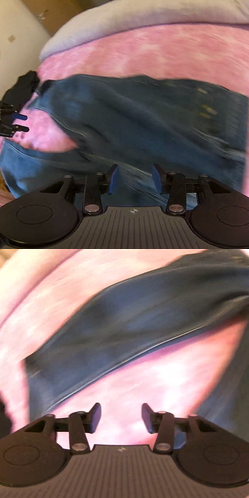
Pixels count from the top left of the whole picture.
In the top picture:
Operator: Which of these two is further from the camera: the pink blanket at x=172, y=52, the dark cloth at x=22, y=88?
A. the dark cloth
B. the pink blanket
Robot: A.
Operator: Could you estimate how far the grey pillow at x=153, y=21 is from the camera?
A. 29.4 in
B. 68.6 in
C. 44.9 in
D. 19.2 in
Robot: D.
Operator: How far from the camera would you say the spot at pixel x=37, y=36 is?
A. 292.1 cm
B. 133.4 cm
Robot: B.
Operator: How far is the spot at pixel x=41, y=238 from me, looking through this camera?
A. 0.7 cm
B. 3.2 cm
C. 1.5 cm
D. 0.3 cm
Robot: B.
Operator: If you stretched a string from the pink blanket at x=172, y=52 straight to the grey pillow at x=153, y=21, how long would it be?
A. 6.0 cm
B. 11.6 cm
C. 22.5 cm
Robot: C.
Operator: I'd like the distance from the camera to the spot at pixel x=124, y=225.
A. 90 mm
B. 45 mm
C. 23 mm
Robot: B.
